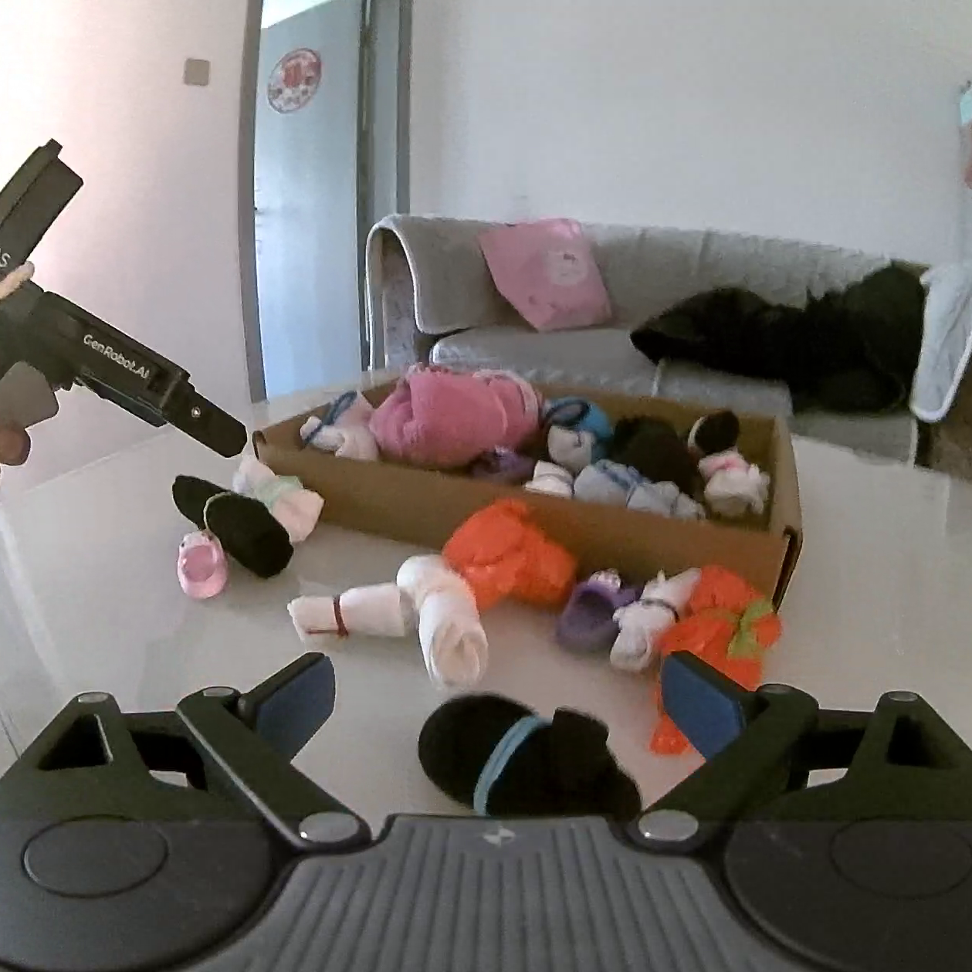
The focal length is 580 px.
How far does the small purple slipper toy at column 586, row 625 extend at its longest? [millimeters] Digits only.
38

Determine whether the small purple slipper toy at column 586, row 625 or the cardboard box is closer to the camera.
small purple slipper toy

